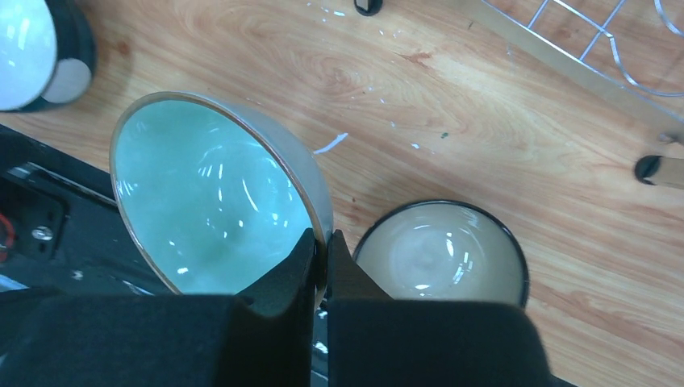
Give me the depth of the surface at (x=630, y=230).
It's roughly 28.1 cm from the lens.
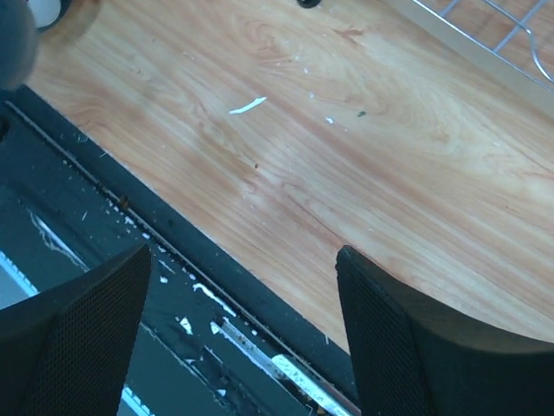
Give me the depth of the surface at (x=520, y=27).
It's roughly 30.3 cm from the lens.
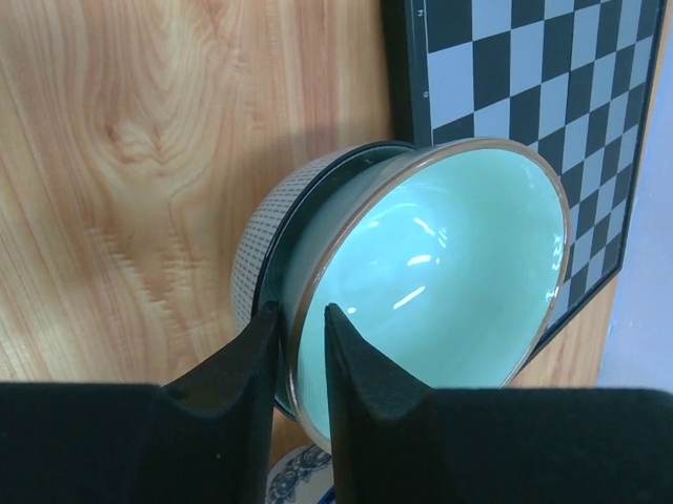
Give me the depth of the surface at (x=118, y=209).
It's roughly 15.7 cm from the lens.
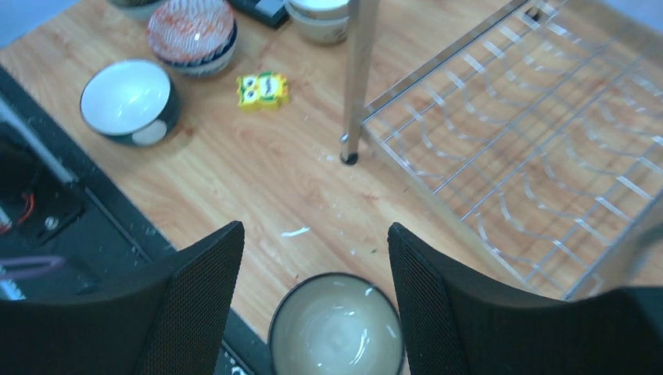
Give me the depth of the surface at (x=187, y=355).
It's roughly 9.0 cm from the lens.
